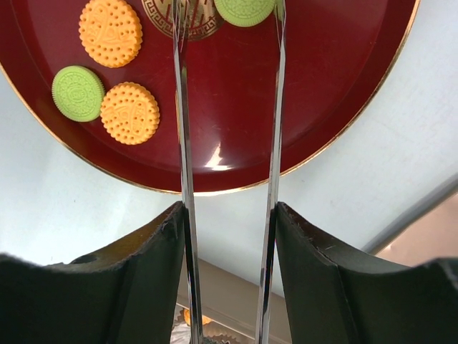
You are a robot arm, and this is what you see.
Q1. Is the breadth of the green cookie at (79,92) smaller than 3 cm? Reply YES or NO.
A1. NO

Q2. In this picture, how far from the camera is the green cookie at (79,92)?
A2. 22.4 cm

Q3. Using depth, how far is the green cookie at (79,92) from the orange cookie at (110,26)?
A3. 5.8 cm

